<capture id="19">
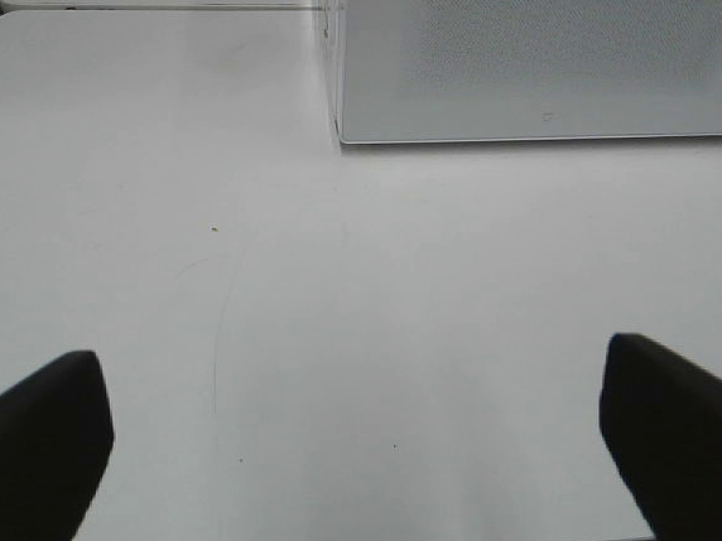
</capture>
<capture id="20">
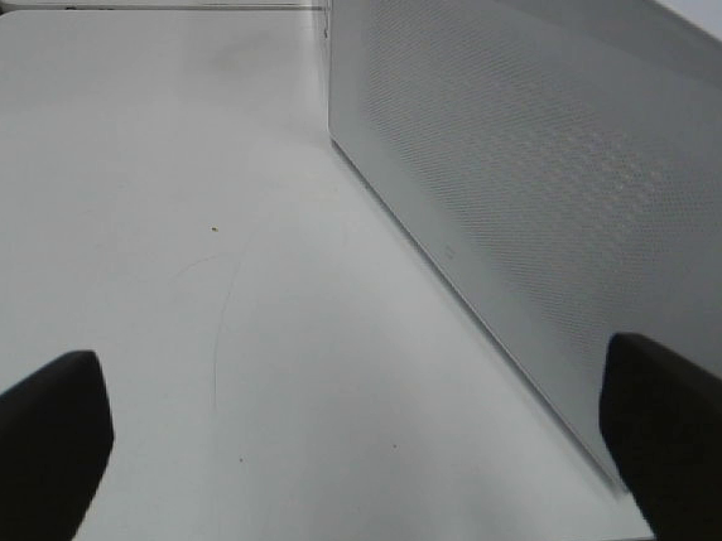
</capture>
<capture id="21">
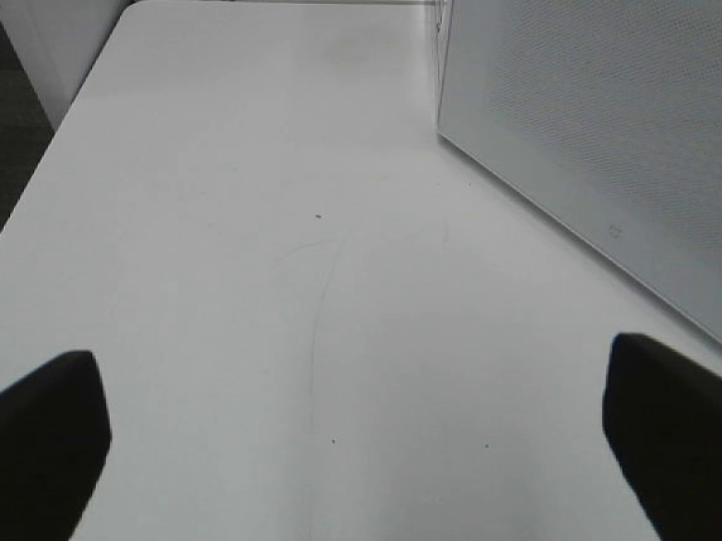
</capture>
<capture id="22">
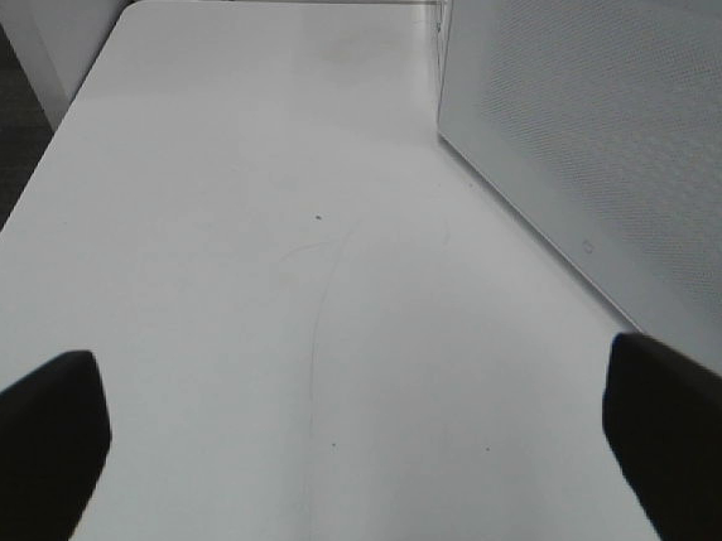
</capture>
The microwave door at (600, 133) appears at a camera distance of 37.4 cm.
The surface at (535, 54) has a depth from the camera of 39.6 cm.
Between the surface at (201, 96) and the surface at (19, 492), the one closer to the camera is the surface at (19, 492).
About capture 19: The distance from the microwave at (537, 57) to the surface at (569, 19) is 3.5 cm.
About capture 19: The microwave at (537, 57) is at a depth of 47.9 cm.
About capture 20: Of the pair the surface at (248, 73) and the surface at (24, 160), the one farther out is the surface at (248, 73).
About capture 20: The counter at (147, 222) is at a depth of 47.6 cm.
